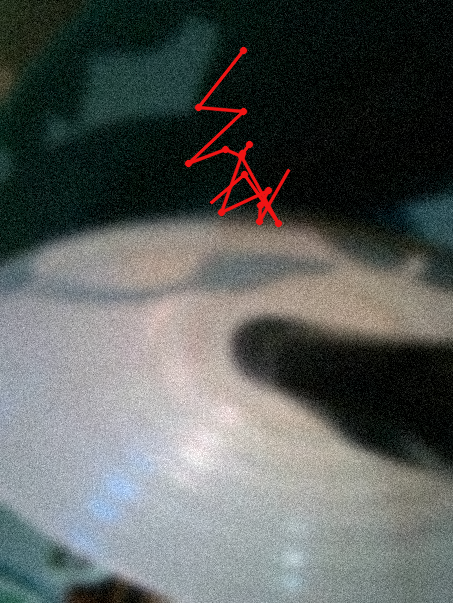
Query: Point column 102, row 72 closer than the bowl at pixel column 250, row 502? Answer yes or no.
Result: Yes.
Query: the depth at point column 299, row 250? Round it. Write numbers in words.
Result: Six centimetres.
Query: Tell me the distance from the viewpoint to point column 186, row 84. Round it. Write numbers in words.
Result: Nine centimetres.
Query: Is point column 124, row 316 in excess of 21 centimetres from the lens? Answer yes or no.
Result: No.
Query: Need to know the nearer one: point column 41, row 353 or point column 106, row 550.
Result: Point column 41, row 353.
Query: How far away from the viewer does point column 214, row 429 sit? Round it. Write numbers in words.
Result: Seventeen centimetres.
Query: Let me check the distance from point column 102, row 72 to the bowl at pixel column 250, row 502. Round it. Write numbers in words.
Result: Sixteen centimetres.
